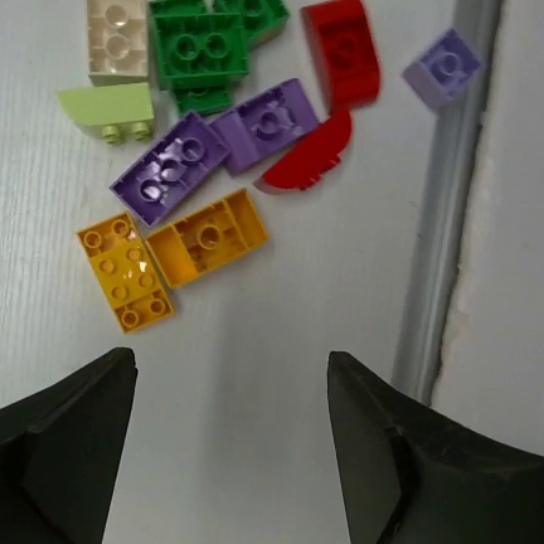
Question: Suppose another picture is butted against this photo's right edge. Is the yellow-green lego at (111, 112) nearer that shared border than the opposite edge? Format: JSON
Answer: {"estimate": "no"}

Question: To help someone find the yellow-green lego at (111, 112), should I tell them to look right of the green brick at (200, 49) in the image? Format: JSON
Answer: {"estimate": "no"}

